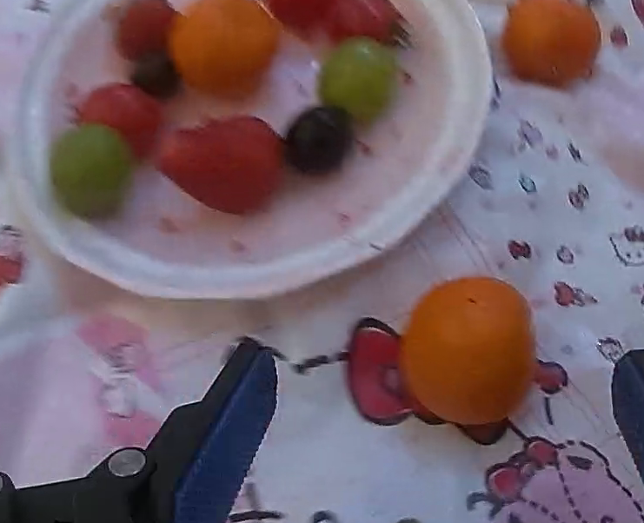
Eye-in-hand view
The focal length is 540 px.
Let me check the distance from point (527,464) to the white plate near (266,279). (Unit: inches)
3.8 in or so.
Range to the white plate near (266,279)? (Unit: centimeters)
Somewhere near 16.1 cm.
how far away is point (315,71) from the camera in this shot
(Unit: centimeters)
That's 22.1 cm.
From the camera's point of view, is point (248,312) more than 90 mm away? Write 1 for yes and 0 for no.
1
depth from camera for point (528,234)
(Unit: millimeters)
I'd say 184 mm.
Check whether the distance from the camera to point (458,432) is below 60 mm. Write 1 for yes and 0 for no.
0
